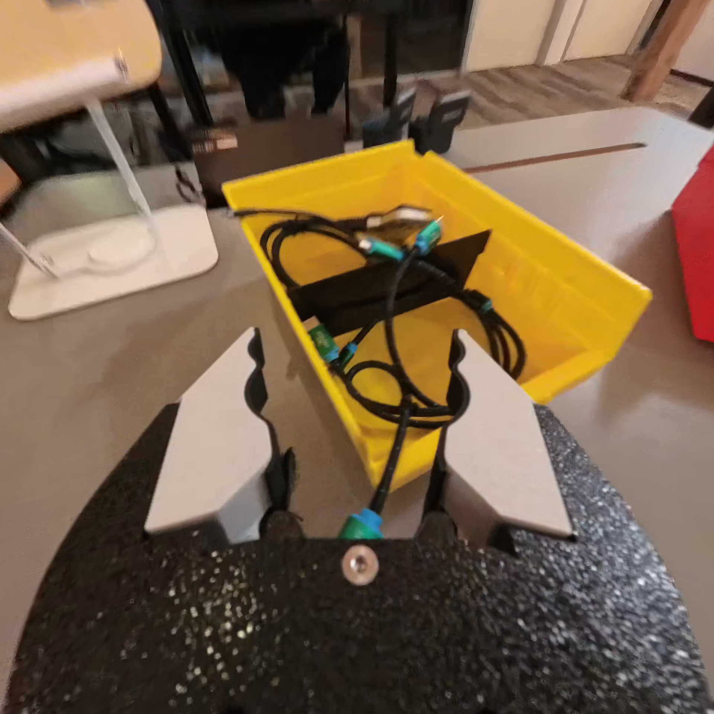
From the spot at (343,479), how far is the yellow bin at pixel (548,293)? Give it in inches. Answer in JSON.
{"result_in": 8.7}

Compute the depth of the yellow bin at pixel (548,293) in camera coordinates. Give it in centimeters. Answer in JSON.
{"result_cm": 24.6}

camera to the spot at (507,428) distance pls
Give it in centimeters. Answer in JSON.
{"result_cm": 8.0}

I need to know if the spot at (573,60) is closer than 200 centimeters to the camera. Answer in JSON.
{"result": false}

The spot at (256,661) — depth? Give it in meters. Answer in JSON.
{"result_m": 0.040}

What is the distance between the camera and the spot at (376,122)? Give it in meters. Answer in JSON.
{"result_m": 0.495}

